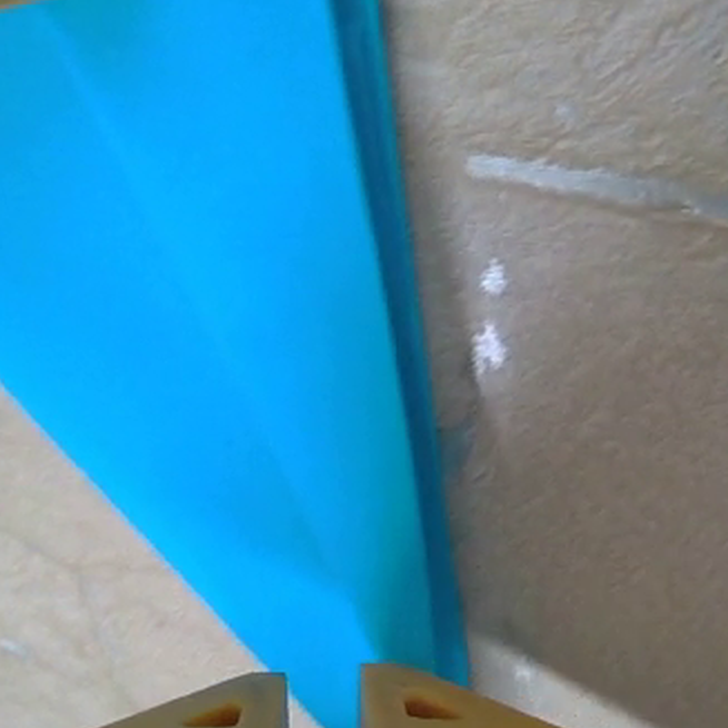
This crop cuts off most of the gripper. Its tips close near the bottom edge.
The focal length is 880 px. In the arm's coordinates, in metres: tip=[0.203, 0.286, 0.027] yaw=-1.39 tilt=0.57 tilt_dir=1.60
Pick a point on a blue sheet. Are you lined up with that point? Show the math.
Blue sheet: at (130, 174)
Going straight down, the gripper lands at: (394, 631)
Error right in the picture ≈ -0.036 m
Error up in the picture ≈ 0.051 m
Picture right, in the arm's axes = (cos(yaw), sin(yaw)) = (cos(-1.39), sin(-1.39)) = (0.180, -0.984)
Picture up, in the arm's axes = (-sin(yaw), cos(yaw)) = (0.984, 0.180)
Move = error right × picture right + error up × picture up = -0.036 × (0.180, -0.984) + 0.051 × (0.984, 0.180) = (0.044, 0.045) m
Target = tip + move = (0.203, 0.286) + (0.044, 0.045) = (0.247, 0.331) m
Distance to move = √(0.044² + 0.045²) = 0.063 m
Lined up (within 0.02 m)? 0.063 ≥ 0.02, so no
